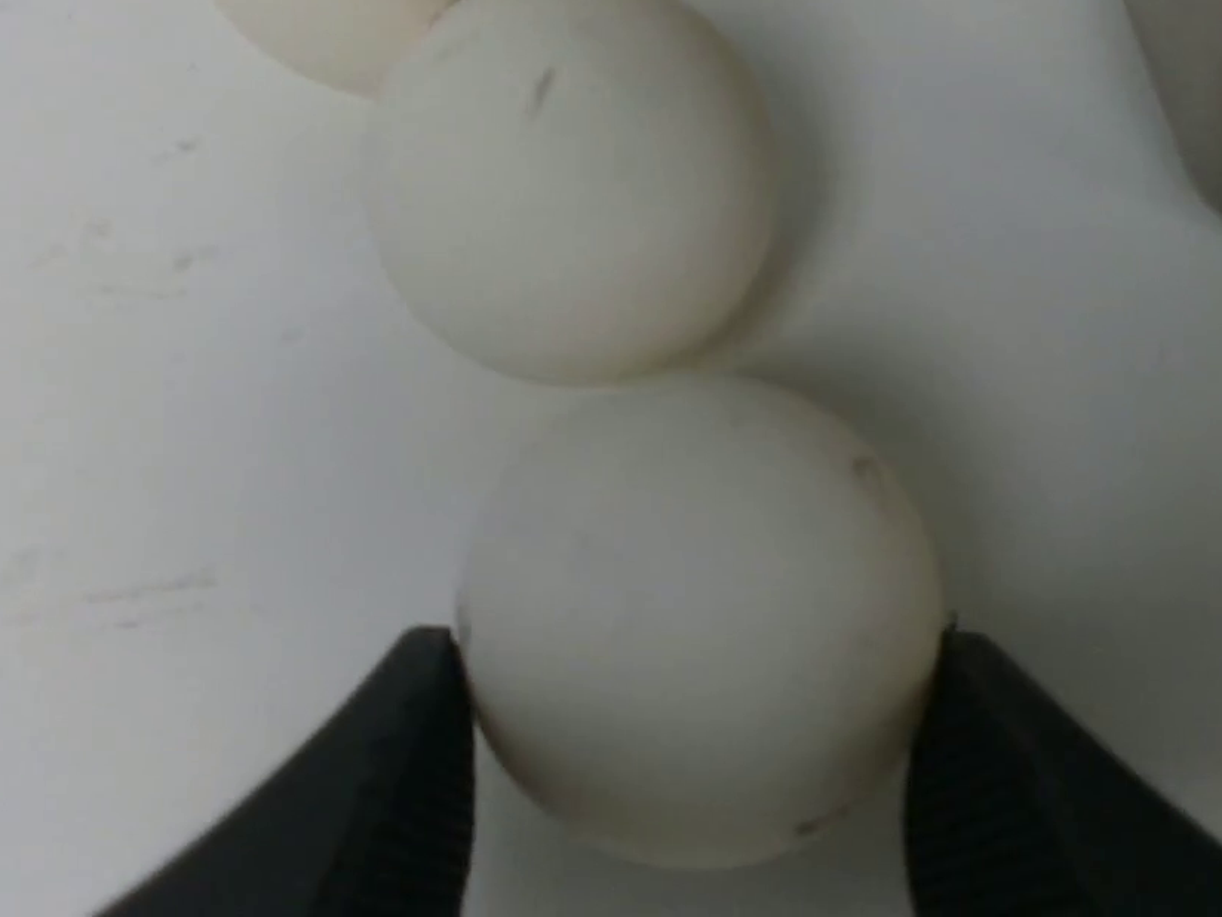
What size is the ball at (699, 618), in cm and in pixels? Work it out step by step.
Physical size ≈ 3.9 cm
Edges: (508, 773), (887, 467)
Apparent size = √((887 - 508)² + (773 - 467)²) = 487 px
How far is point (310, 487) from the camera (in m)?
0.140
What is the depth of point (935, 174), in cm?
14.7
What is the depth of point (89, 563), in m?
0.139
